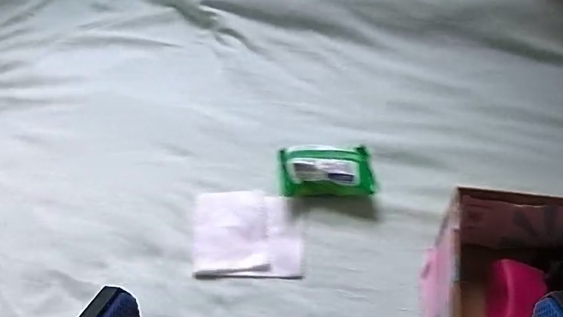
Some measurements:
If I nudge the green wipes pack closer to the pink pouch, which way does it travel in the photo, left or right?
right

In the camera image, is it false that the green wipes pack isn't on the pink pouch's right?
no

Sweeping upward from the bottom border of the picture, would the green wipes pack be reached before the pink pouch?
no

